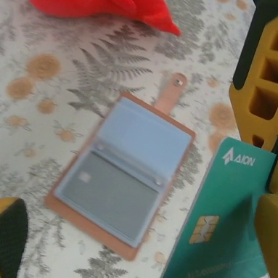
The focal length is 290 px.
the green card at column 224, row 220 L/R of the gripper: right
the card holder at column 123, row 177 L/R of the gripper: left
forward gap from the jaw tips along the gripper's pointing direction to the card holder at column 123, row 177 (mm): 169
